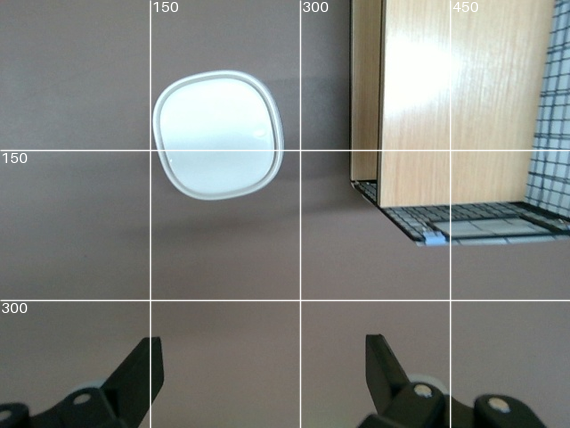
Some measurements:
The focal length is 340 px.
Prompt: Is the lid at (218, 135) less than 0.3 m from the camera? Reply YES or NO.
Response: NO

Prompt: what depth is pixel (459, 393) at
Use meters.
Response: 0.634 m

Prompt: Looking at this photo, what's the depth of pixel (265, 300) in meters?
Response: 0.569 m

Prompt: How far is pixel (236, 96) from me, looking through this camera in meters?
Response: 0.346 m

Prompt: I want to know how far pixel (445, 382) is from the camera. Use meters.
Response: 0.626 m

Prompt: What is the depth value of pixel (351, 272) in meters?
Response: 0.560 m

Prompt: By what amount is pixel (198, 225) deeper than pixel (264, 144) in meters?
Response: 0.167 m

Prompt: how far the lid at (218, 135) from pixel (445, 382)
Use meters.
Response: 0.597 m

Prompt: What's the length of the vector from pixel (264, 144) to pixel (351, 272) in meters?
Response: 0.289 m

